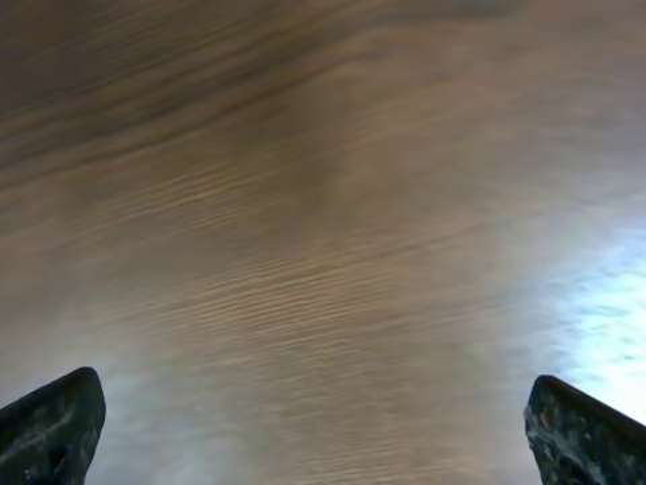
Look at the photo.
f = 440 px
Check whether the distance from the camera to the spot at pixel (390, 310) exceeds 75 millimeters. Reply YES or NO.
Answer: YES
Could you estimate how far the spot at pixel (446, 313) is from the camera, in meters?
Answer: approx. 0.183 meters
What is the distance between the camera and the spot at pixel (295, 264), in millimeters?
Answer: approx. 188 millimeters
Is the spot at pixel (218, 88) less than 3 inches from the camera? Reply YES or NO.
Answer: NO
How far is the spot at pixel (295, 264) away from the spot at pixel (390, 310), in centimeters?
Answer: approx. 4.5 centimeters
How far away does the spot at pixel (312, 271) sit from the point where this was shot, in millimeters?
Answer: approx. 187 millimeters
